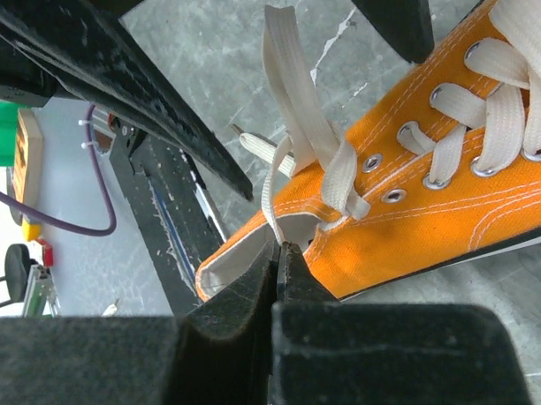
Would you say the spot at (28, 71) is behind the spot at (410, 225), depth-wise, from the camera's view? (Y/N)
Y
If you measured from the camera, would the spot at (21, 369) or the spot at (242, 149) be closer?
the spot at (21, 369)
Could you estimate how far the spot at (381, 347) is from the camera?
3.2cm
From the camera's point of view, which is nearer: the spot at (504, 141) or the spot at (52, 399)?
the spot at (52, 399)
Work out how far the spot at (381, 347) is from the spot at (28, 71).
42.2cm
Estimate the true distance between the spot at (21, 369) and the spot at (52, 399).
0.4cm
Give the 3D distance separating the spot at (242, 149) and the spot at (410, 225).
16.9cm
